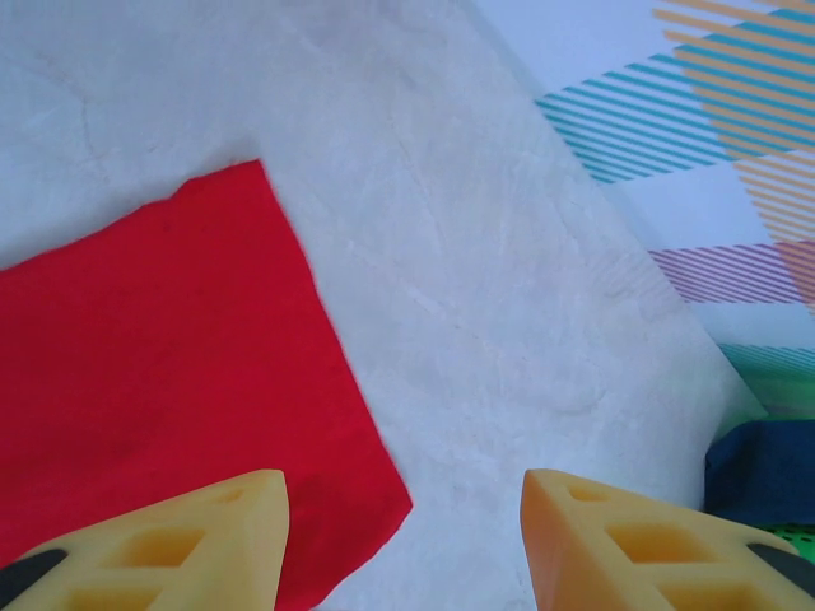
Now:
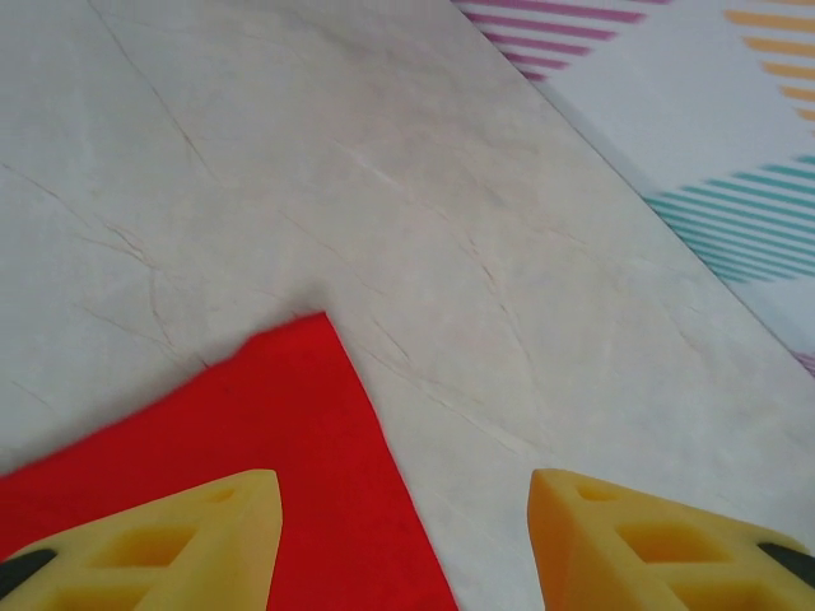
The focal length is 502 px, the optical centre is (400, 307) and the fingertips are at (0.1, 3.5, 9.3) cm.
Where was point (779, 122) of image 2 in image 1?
[641, 22]
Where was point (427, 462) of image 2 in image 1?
[354, 315]
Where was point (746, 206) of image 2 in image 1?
[615, 106]
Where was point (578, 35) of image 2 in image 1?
out of view
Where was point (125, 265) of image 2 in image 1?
[54, 93]
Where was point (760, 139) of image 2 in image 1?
[627, 38]
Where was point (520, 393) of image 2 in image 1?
[432, 260]
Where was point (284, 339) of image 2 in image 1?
[220, 184]
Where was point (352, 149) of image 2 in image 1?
[278, 13]
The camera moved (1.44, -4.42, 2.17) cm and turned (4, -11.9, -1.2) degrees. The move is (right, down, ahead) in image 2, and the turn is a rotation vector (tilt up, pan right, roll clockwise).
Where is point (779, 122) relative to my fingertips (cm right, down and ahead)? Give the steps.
In image 1: (641, 22)
Lens distortion: small
Without the rotation = (641, 22) rotated by (-4, 11.9, 1.2) degrees = (779, 39)
Parallax in y = 39 - 122 = -83 px
Pixels from centre = 39 - 307 = -268 px
Depth = (focal length * move down - pixels from centre * move ahead) / parallax = (502 * (-4.42) - (-268) * 2.17) / (-83) = (-2218.84 - (-581.56)) / (-83) = -1637.28 / (-83) = 19.7 cm
Right of the camera ≈ 15.1 cm
Down from the camera ≈ -7.4 cm
Offset = (right, down, depth) - fingertips = (15.1, -7.4, 19.7) - (0.1, 3.5, 9.3) = (15.0, -10.9, 10.4) cm
Between the fingers? no
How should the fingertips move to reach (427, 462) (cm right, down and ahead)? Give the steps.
In image 1: (354, 315)
Lens distortion: small
Without the rotation = (354, 315) rotated by (-4, 11.9, 1.2) degrees = (458, 350)
Parallax in y = 350 - 462 = -112 px
Pixels from centre = 350 - 307 = 43 px
Depth = (focal length * move down - pixels from centre * move ahead) / parallax = (502 * (-4.42) - 43 * 2.17) / (-112) = (-2218.84 - 93.31) / (-112) = -2312.15 / (-112) = 20.6 cm
Right of the camera = (x - centre x) * depth / focal length = (427 - 400) * 20.6 / 502 = 1.1 cm
Down from the camera = (y - centre y) * depth / focal length = (462 - 307) * 20.6 / 502 = 6.4 cm
Offset = (right, down, depth) - fingertips = (1.1, 6.4, 20.6) - (0.1, 3.5, 9.3) = (1.0, 2.9, 11.3) cm
Between the fingers? no
